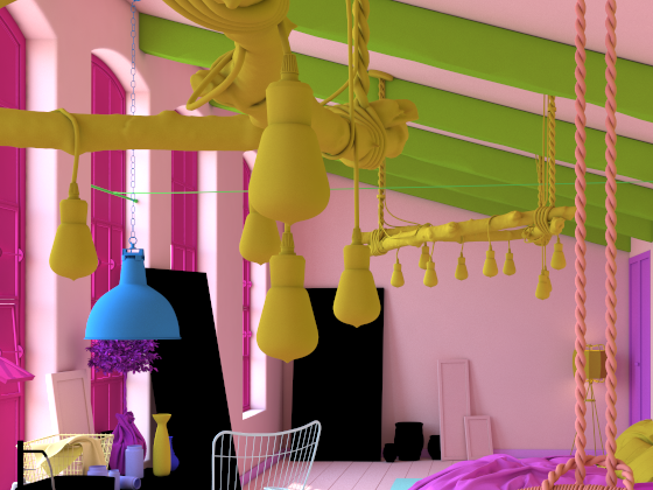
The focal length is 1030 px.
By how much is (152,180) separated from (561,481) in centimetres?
425

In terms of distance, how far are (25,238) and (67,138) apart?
441cm

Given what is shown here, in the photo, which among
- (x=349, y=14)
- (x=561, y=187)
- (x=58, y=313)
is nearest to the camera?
(x=349, y=14)

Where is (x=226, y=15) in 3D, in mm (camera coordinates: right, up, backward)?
(-110, 256, -1195)

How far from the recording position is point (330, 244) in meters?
13.6

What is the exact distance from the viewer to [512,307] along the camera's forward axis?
13.2 metres

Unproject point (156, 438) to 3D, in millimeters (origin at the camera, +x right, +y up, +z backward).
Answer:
(-1064, -1219, -6593)

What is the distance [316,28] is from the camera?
19.2ft

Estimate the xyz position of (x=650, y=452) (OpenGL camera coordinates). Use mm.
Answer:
(2896, -1852, -8957)

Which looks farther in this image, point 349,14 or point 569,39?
point 569,39

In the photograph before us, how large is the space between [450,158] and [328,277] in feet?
13.7

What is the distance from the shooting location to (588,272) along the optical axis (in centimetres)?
1305

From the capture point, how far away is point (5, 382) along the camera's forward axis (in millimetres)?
5762

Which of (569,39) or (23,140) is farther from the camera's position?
(569,39)

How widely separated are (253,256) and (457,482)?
22.4 ft

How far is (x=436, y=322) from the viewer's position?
43.7 ft

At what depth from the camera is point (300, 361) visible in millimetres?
13326

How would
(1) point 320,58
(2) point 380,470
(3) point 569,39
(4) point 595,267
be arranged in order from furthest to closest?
1. (4) point 595,267
2. (2) point 380,470
3. (1) point 320,58
4. (3) point 569,39

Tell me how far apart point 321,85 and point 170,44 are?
1191mm

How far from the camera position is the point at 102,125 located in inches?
93.5

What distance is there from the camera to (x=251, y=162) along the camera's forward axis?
12.5 m

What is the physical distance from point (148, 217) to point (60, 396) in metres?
2.23

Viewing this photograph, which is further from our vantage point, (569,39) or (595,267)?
(595,267)
